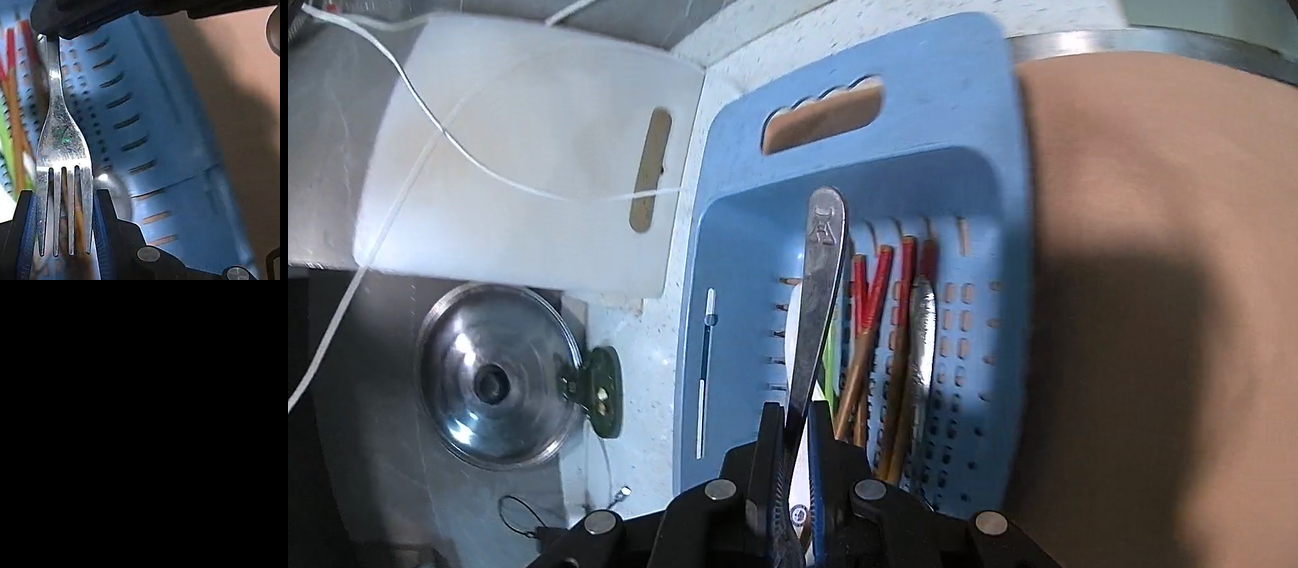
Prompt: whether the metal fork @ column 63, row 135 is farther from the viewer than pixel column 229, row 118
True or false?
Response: false

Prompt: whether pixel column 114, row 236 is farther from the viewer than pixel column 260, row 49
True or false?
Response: false

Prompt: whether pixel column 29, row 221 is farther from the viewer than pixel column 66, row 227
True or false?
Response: false

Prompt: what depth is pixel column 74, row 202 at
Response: 124 millimetres from the camera.

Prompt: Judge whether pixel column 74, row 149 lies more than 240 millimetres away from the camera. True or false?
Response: false

